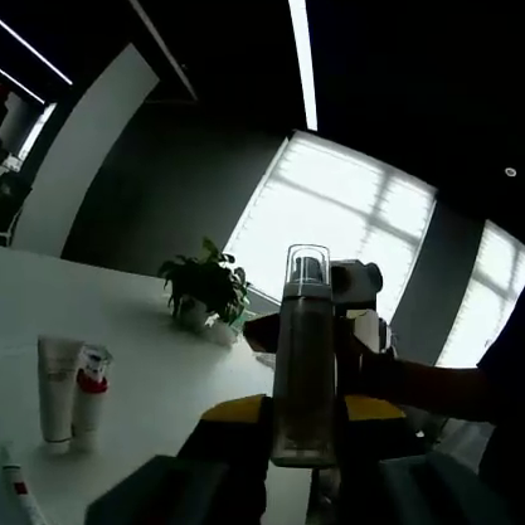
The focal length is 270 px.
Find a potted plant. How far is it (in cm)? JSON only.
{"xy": [208, 288], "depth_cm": 100.3}
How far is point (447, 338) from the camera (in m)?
2.273
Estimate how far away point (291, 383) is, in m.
0.103
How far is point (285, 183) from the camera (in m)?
2.684
